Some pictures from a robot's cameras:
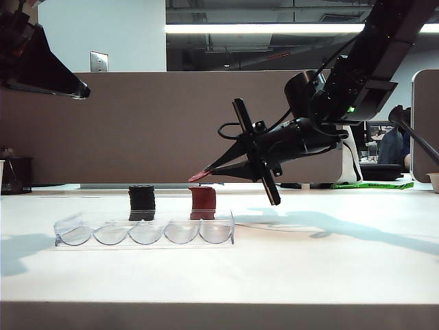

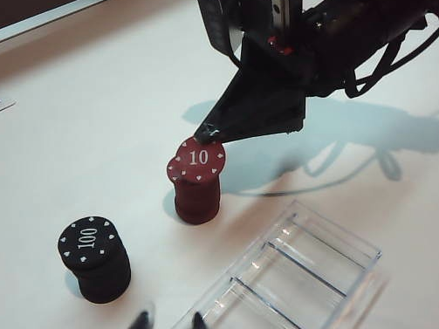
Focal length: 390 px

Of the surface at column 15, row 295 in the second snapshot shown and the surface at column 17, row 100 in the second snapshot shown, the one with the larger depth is the surface at column 17, row 100 in the second snapshot shown.
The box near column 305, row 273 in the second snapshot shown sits 12.0 in from the camera.
